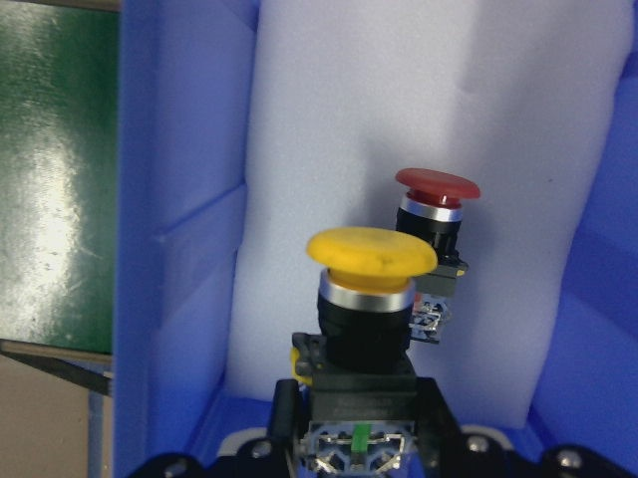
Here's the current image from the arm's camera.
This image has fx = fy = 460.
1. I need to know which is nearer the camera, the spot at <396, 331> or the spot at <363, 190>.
the spot at <396, 331>
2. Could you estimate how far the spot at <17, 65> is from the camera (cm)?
approximately 19.1 cm
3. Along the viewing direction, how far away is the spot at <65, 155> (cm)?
approximately 19.9 cm
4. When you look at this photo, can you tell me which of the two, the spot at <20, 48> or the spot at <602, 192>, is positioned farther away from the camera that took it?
the spot at <602, 192>
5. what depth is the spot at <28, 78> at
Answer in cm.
approximately 19.2 cm
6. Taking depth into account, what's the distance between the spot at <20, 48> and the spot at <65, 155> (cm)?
approximately 4.6 cm
